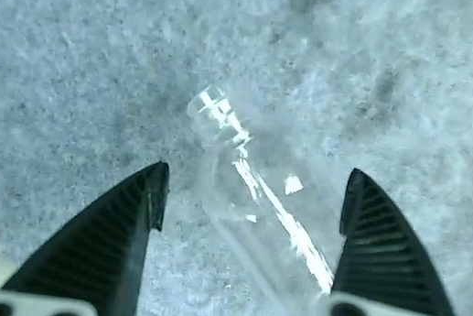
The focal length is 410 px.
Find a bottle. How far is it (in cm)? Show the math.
Location: (270, 207)
Edges: (218, 230), (306, 167)
Apparent size = sqrt((306 - 218)**2 + (230 - 167)**2) = 108 px
Actual size ~ 4.3 cm
Depth = focal length * actual size / apparent size = 410 * 4.3 / 108 = 16.3 cm
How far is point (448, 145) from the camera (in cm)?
14.2
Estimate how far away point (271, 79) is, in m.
0.135
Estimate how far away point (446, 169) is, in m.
0.146
